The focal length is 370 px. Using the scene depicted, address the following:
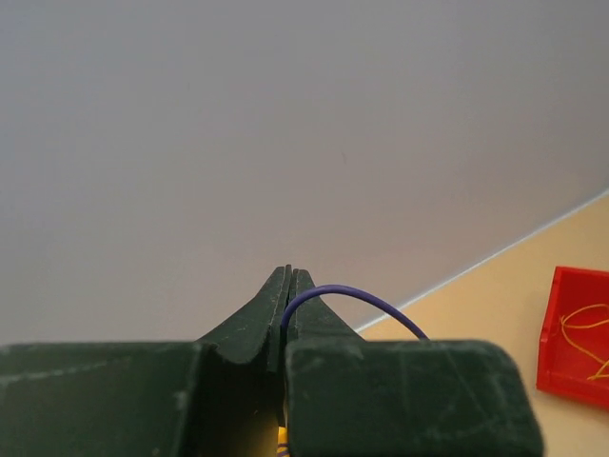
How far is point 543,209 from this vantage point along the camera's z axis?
0.707 meters

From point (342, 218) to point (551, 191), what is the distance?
0.420 metres

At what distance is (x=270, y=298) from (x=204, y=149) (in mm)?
412

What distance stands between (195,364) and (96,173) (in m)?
0.494

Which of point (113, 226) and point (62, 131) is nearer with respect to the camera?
point (62, 131)

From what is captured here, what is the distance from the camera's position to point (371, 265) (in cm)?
64.7

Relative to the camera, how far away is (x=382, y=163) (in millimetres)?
562

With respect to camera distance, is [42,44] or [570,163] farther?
[570,163]

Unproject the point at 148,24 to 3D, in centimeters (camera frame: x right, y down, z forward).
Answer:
(-17.4, -23.0, 40.4)

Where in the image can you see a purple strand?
(352, 294)

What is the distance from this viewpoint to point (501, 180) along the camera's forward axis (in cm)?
64.5

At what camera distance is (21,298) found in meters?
0.495

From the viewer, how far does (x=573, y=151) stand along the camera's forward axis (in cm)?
66.3

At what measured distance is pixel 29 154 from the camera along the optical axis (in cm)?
42.2

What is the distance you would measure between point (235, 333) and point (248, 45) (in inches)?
17.29

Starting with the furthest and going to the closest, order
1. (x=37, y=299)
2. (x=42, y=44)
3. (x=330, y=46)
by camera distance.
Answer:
(x=37, y=299) → (x=330, y=46) → (x=42, y=44)

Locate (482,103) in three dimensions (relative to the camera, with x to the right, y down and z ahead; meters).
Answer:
(0.269, -0.200, 0.565)

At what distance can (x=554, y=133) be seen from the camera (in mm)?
631
